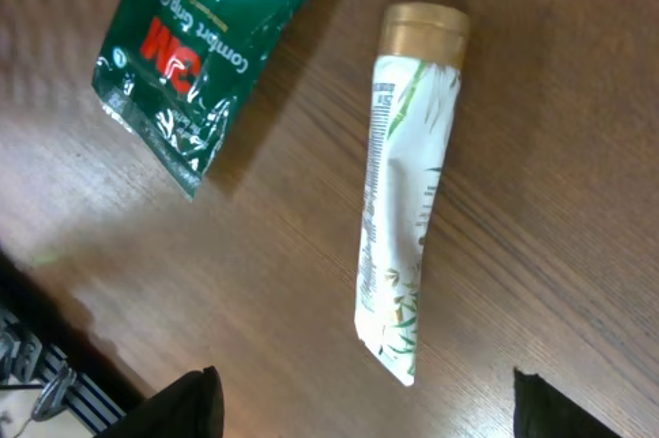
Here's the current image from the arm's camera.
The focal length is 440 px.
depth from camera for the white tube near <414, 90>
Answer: 230mm
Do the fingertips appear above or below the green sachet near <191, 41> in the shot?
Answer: below
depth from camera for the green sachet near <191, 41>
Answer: 296mm
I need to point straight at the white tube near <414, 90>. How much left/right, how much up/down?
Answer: right: 28mm / up: 45mm
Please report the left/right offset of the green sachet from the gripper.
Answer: left: 114mm
